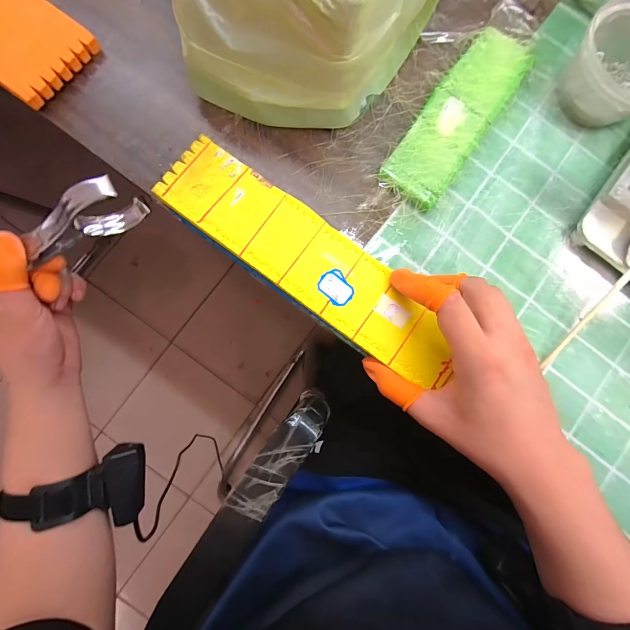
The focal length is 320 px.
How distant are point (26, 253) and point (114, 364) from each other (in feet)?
2.41

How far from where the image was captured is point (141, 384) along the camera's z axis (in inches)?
35.66

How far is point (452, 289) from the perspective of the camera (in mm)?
219

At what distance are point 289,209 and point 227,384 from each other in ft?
2.51

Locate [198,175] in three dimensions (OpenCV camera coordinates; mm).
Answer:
(-94, -113, 260)

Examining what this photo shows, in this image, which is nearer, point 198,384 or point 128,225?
point 128,225

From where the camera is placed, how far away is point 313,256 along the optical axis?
0.26 m

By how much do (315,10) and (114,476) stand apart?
0.40 metres

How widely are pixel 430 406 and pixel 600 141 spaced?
0.31 metres

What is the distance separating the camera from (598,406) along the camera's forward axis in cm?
28.4

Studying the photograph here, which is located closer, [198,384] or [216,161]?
[216,161]

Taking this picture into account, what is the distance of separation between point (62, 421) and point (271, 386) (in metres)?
0.65

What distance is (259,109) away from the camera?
0.27 m

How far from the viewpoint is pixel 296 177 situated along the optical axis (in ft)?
0.95

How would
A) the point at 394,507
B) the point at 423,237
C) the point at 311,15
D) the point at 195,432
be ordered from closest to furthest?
the point at 311,15 < the point at 423,237 < the point at 394,507 < the point at 195,432

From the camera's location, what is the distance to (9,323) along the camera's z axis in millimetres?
265

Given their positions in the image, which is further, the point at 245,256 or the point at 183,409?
the point at 183,409

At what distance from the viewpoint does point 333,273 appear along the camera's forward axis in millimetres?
259

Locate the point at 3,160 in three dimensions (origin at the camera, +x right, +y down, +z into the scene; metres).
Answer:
(-0.637, -0.315, 0.661)

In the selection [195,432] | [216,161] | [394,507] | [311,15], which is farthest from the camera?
[195,432]

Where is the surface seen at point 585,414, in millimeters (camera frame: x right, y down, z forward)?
(237, 87, 284)

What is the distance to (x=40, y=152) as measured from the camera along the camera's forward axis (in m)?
0.71

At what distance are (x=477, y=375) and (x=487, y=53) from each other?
0.969 ft
